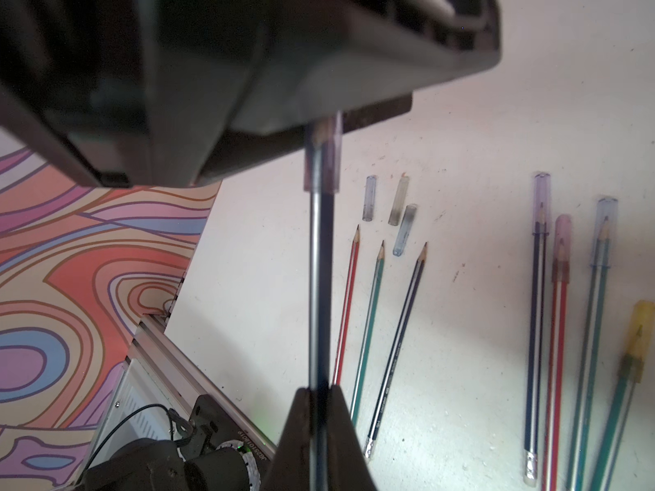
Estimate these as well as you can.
depth reading for the spot at pixel (549, 197):
22 centimeters
depth reading for the spot at pixel (472, 400):
21 centimeters
depth reading for the spot at pixel (95, 331):
43 centimeters
depth reading for the spot at pixel (165, 239):
48 centimeters
depth reading for the spot at pixel (482, 405):
21 centimeters
depth reading for the spot at pixel (1, 194):
32 centimeters
the spot at pixel (1, 194) / the spot at pixel (66, 284) distance:
13 centimeters
lens-to-spot at pixel (66, 284) distance:
39 centimeters
